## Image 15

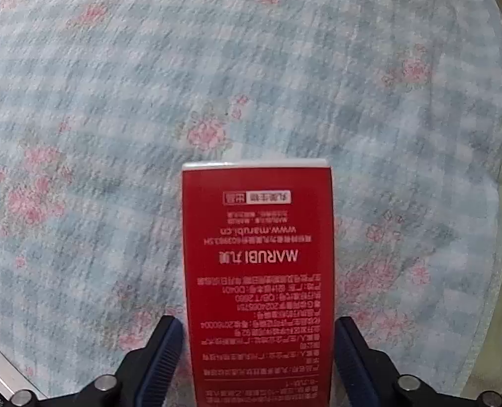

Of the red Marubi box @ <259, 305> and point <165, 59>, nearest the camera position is the red Marubi box @ <259, 305>.
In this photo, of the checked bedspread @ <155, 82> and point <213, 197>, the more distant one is the checked bedspread @ <155, 82>.
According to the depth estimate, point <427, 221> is 11 centimeters from the camera.
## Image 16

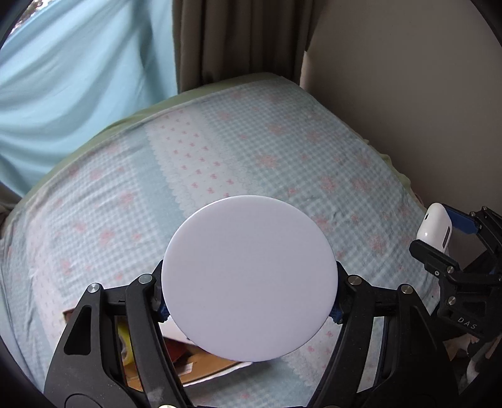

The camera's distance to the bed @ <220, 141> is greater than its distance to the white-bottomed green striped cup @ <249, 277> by 40 centimeters.
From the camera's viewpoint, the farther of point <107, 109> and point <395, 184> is point <107, 109>.
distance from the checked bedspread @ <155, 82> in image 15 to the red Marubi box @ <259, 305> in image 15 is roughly 10 centimeters
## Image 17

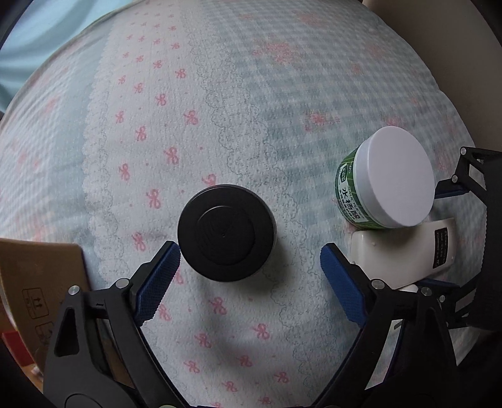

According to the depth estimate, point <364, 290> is 6 centimeters from the camera.
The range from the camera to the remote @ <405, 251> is 11 centimeters.
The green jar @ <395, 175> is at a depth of 8 centimeters.
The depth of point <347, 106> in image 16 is 66 centimeters.
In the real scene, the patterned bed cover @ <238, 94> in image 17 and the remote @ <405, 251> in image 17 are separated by 18 centimeters, point to point.
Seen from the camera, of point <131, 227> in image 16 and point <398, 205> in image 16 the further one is point <398, 205> in image 16.
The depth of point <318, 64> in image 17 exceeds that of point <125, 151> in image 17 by 3 centimeters.
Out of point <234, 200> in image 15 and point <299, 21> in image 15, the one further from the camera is point <299, 21> in image 15.
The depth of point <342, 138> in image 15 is 12 centimeters.
